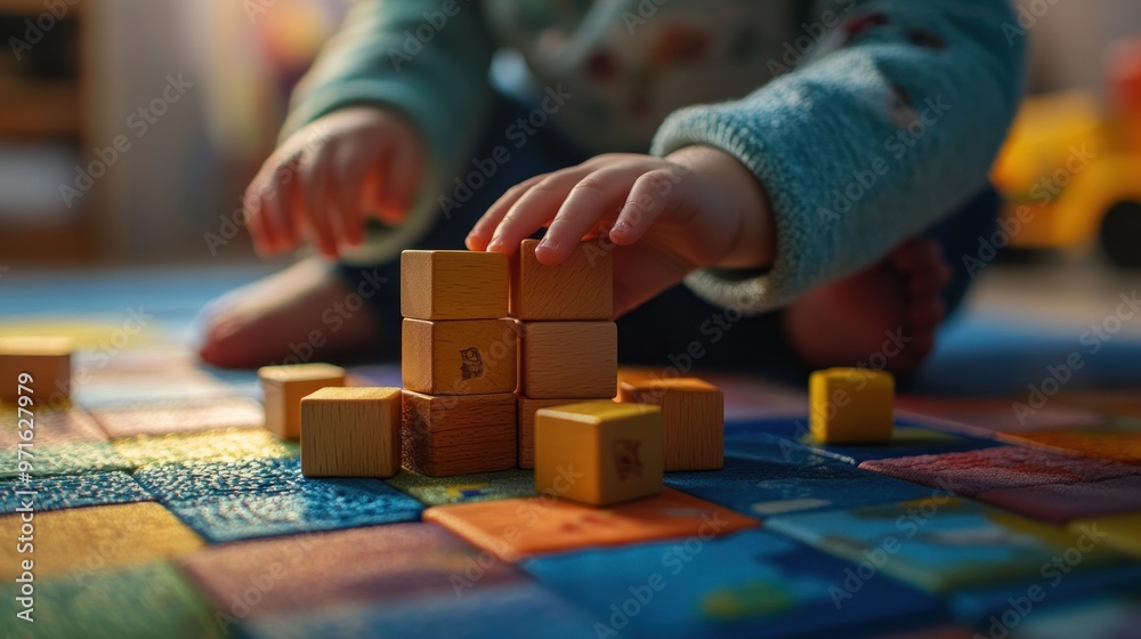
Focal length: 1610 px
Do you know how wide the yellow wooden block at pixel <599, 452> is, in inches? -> 1.4
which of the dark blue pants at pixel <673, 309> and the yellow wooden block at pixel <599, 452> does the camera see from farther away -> dark blue pants
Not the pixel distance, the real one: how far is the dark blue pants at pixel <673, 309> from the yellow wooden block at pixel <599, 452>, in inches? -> 13.0
